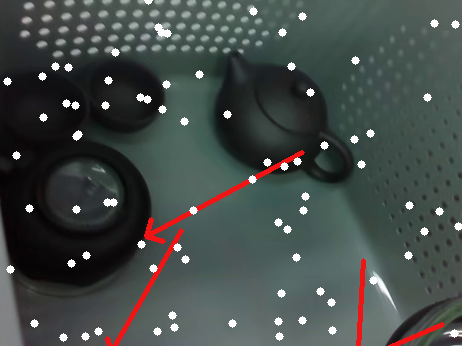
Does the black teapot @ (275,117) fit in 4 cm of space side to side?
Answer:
no
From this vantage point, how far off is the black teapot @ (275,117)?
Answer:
roughly 34.6 cm
